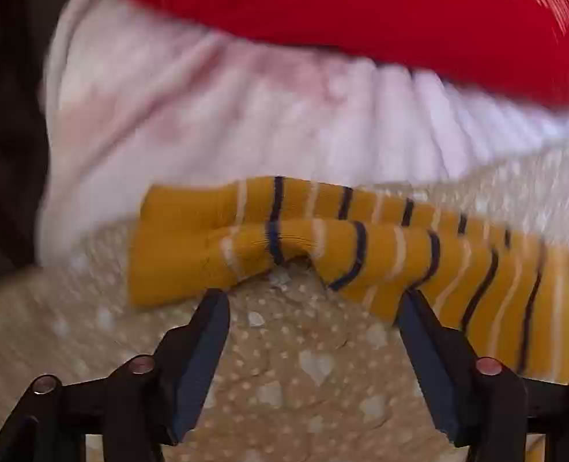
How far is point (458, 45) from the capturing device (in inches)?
10.45

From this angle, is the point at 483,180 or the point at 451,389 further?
the point at 483,180

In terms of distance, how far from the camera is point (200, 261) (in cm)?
15.1

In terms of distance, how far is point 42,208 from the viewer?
0.603 ft

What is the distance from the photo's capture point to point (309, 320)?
0.556 feet

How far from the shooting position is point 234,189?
18.0 cm

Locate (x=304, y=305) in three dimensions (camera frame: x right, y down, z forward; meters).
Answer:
(0.010, 0.037, 0.174)

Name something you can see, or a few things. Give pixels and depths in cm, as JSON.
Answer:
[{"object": "small mustard-yellow sweater", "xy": [435, 260], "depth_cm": 16.0}, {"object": "tan dotted bedspread", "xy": [309, 411], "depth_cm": 14.5}]

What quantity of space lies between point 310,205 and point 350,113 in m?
0.124

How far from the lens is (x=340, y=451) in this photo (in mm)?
138

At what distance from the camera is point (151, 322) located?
153mm

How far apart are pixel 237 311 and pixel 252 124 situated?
0.467ft

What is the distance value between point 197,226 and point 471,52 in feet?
0.953

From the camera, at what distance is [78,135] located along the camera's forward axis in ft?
0.669

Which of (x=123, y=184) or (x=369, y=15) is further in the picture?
(x=369, y=15)

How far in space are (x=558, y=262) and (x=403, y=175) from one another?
0.144 meters

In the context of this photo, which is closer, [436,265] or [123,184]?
[436,265]

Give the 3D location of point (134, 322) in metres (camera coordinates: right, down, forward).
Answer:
(-0.070, 0.044, 0.152)
